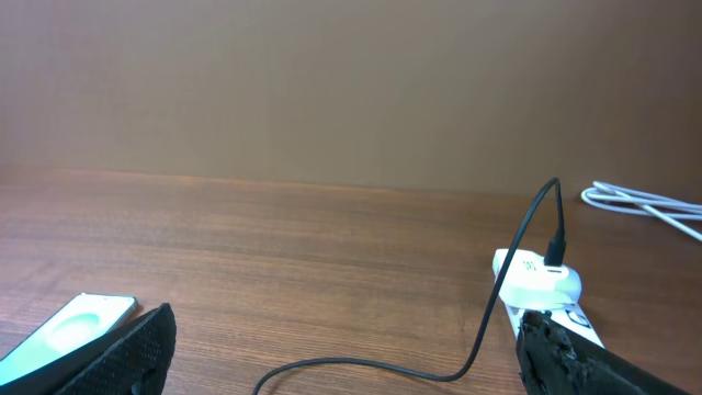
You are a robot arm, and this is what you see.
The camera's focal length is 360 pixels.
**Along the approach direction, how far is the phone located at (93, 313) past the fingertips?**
19.0 centimeters

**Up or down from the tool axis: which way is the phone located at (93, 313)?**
down

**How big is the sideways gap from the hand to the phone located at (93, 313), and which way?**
left: 24.8 centimeters

